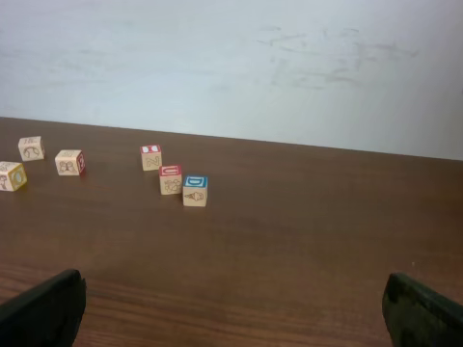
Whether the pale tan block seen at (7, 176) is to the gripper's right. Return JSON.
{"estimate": false}
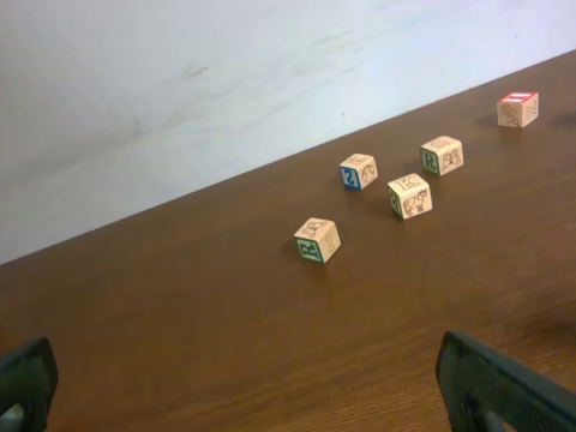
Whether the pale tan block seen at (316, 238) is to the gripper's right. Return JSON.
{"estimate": true}
